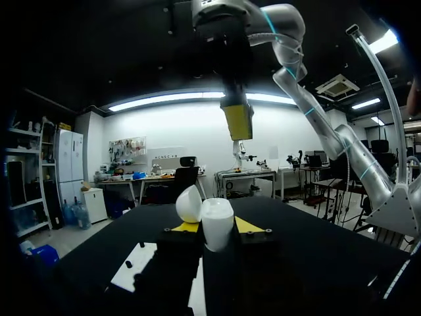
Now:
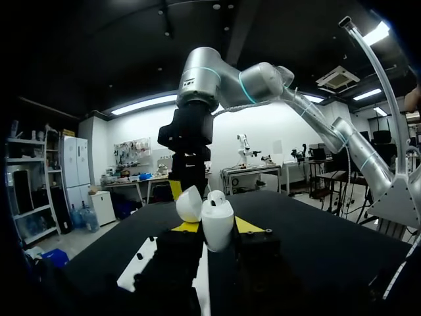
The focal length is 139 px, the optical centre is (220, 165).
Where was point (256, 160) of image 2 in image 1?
[251, 164]
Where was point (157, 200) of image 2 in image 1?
[149, 200]
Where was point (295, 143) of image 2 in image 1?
[291, 149]
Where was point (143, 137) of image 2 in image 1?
[138, 136]
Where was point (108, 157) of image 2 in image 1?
[103, 154]
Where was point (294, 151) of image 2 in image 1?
[290, 157]
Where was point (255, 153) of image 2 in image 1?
[251, 157]
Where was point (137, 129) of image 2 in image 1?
[134, 127]
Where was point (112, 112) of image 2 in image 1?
[110, 108]
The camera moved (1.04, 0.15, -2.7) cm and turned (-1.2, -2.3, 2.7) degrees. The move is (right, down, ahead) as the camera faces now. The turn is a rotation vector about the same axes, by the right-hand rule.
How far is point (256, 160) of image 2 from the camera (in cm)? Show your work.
Same point in image 1: (251, 164)
Lens distortion: small
Without the rotation = (251, 164) rotated by (1.2, 2.3, -2.7) degrees = (257, 159)
Disparity in x = 257 - 256 = 1 px, too small to triangulate
Estimated depth ≈ 290.7 cm
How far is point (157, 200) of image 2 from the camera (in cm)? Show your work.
Same point in image 1: (149, 200)
Lens distortion: too large to triangulate
Estimated depth ≈ 248.1 cm
